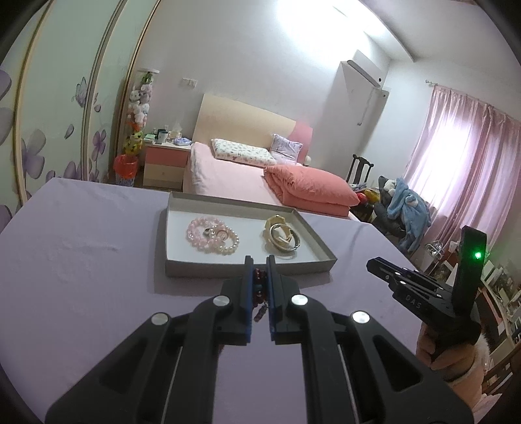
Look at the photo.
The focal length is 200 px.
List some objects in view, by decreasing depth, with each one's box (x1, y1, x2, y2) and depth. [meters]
1. white patterned pillow: [270, 134, 303, 165], 2.299 m
2. white air conditioner: [342, 50, 385, 88], 2.001 m
3. white patterned pillow: [211, 139, 276, 168], 1.795 m
4. blue blanket: [387, 178, 431, 253], 1.612 m
5. red trash bin: [113, 154, 138, 187], 1.500 m
6. pink bed: [183, 143, 281, 205], 1.395 m
7. pink folded quilt: [264, 164, 359, 217], 1.350 m
8. shallow white box: [165, 192, 337, 278], 0.468 m

